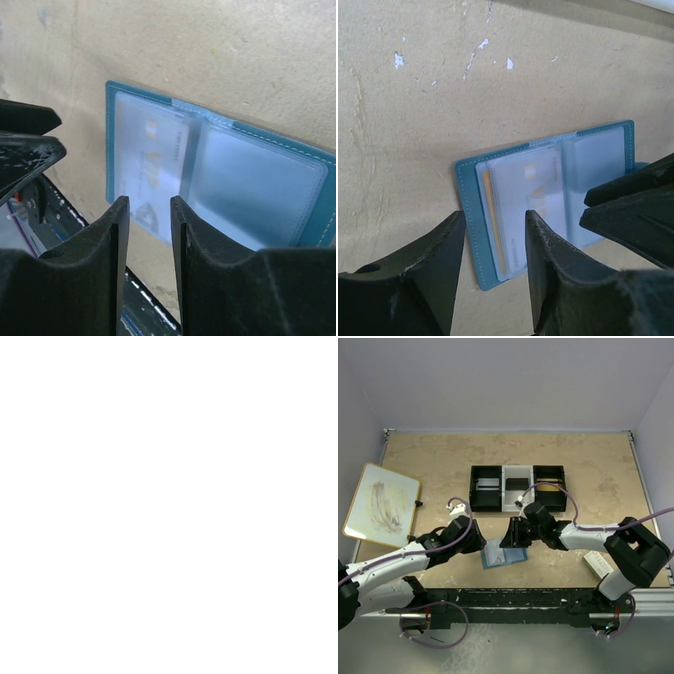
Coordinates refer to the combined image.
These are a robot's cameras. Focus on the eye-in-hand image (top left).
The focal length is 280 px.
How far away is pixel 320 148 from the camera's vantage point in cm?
11.9

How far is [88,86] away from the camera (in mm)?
216

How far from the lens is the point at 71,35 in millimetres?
210

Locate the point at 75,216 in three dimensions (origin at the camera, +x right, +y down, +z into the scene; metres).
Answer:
(-0.105, 0.055, 0.306)

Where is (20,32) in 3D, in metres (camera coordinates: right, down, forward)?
(-0.147, -0.135, 0.265)

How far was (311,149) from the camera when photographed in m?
0.116

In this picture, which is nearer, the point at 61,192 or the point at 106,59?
the point at 106,59

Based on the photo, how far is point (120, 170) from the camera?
0.666ft

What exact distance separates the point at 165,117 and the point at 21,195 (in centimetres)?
32.2

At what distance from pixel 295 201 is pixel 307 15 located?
0.241ft

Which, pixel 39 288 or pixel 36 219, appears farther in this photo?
pixel 36 219

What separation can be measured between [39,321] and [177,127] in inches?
4.95

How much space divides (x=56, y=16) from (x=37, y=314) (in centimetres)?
23.9

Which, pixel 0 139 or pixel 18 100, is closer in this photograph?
pixel 0 139

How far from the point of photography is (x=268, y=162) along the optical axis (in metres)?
0.124

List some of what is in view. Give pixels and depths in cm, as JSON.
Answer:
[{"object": "pale grey-white card", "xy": [151, 161], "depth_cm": 17.6}, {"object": "blue bifold card holder", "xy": [253, 189], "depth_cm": 13.3}]

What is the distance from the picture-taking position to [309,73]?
0.372 ft

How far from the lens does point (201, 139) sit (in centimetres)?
14.6
